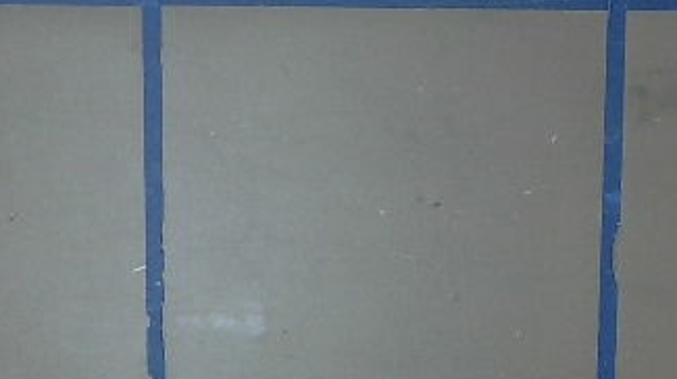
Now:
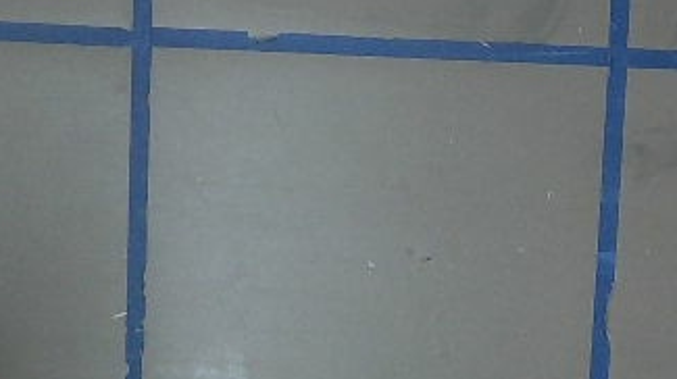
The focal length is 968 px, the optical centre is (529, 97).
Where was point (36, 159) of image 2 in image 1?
[53, 119]
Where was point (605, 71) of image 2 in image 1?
[604, 15]
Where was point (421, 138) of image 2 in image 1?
[427, 86]
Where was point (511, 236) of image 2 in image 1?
[518, 180]
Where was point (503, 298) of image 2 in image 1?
[512, 241]
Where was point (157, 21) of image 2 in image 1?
out of view
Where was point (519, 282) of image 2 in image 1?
[527, 224]
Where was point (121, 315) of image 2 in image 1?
[141, 269]
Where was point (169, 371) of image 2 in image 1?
[190, 322]
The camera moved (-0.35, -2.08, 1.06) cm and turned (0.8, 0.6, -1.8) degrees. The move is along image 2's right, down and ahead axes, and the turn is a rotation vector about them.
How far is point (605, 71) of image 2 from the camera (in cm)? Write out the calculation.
Same point in image 1: (604, 15)
Lens distortion: small
Without the rotation = (604, 15) rotated by (-0.8, -0.6, 1.8) degrees = (596, 31)
Disparity in y = 31 - 71 = -40 px
Pixels from centre = 31 - 97 = -66 px
Depth = (focal length * move down - pixels from centre * move ahead) / disparity = (968 * (-2.08) - (-66) * 1.06) / (-40) = (-2013.44 - (-69.96)) / (-40) = -1943.48 / (-40) = 48.6 cm
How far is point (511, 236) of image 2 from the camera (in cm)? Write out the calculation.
Same point in image 1: (518, 180)
Lens distortion: small
Without the rotation = (518, 180) rotated by (-0.8, -0.6, 1.8) degrees = (505, 193)
Disparity in y = 193 - 236 = -43 px
Pixels from centre = 193 - 97 = 96 px
Depth = (focal length * move down - pixels from centre * move ahead) / disparity = (968 * (-2.08) - 96 * 1.06) / (-43) = (-2013.44 - 101.76) / (-43) = -2115.2 / (-43) = 49.2 cm
